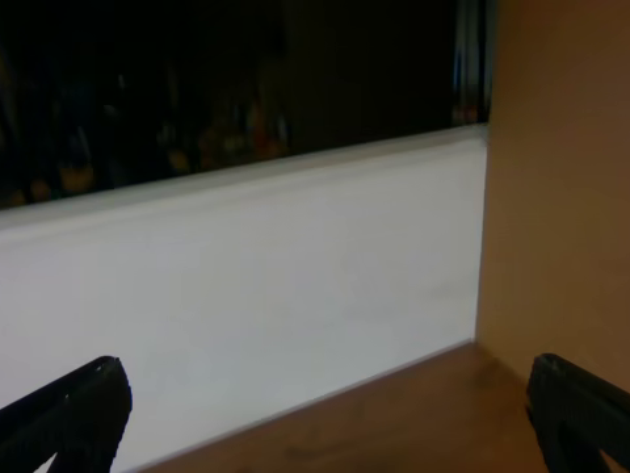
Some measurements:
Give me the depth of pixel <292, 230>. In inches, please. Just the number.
22.9
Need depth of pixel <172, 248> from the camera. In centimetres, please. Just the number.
52.8
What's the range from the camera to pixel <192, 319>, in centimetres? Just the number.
56.6
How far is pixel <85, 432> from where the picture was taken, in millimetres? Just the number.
83
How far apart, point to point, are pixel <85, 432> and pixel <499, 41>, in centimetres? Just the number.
68.1
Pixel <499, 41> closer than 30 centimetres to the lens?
no
